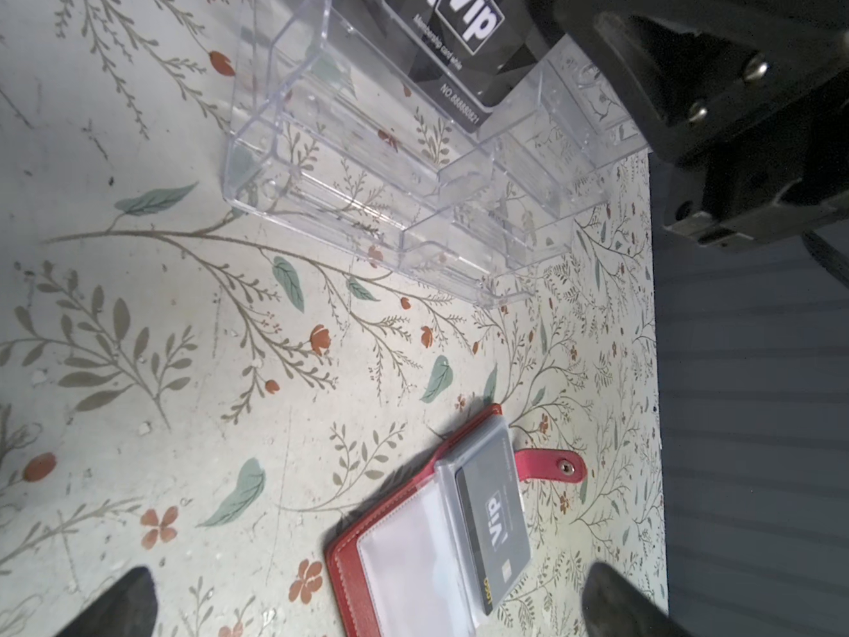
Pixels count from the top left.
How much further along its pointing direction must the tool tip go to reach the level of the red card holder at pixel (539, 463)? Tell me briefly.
Roughly 16.7 cm ahead of the tips.
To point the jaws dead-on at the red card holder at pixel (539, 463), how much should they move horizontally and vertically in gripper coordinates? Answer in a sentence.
Go 11.9 cm to the right and 11.5 cm down.
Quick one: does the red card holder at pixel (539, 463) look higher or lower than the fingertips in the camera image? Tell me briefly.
In the camera image, the red card holder at pixel (539, 463) appears higher than the fingertips.
